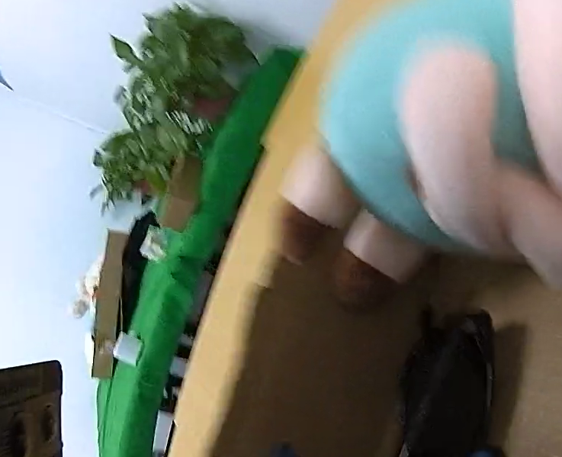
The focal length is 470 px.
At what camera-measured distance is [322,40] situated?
673mm

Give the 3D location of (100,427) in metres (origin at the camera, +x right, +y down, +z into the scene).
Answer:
(-0.637, 0.618, 1.391)

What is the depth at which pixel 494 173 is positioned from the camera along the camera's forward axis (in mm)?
110

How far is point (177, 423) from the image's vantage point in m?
0.54

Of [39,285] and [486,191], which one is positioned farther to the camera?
[39,285]

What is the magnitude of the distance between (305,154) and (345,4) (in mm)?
596

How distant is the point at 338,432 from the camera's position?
19.5 centimetres

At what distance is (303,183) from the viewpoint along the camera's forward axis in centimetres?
16.3

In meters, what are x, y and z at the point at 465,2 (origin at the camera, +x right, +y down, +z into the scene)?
(0.045, -0.064, 0.111)

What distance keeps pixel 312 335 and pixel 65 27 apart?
1483 millimetres

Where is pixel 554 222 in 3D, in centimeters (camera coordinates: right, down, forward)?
(7.0, -0.4, 10.7)

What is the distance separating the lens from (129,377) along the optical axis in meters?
1.03

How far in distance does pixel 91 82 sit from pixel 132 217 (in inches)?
30.32

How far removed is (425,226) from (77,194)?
226.0cm

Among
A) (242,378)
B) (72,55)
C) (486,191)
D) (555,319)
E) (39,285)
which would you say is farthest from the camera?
(39,285)

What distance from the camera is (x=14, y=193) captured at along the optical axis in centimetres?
202.0

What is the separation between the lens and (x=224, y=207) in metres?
1.03

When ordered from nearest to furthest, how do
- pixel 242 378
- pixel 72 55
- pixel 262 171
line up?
pixel 242 378 → pixel 262 171 → pixel 72 55

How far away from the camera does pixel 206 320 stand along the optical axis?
1.867 feet

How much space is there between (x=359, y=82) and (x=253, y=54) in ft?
3.69

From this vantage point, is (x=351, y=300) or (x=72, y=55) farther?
(x=72, y=55)

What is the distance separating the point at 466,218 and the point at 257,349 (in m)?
0.10

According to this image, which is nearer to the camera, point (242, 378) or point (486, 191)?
point (486, 191)
